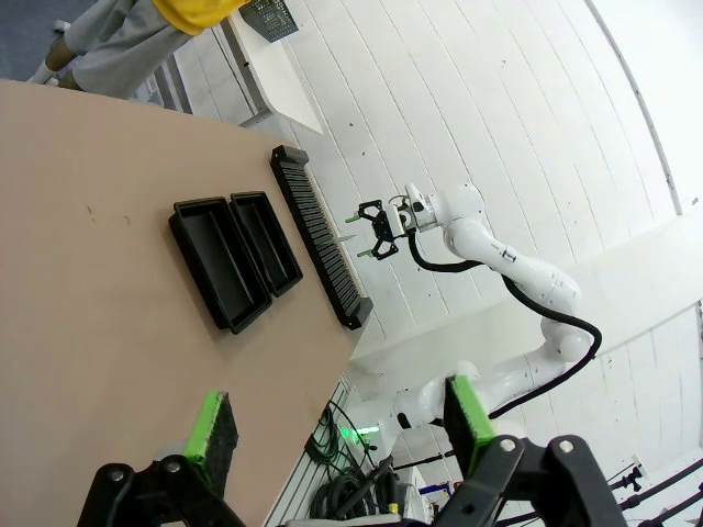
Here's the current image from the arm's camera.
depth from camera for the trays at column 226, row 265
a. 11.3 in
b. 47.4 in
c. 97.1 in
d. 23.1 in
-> d
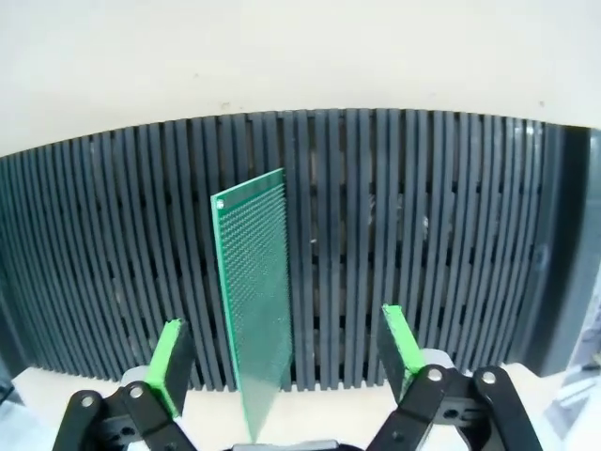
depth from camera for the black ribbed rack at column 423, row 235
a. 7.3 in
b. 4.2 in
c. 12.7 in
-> a
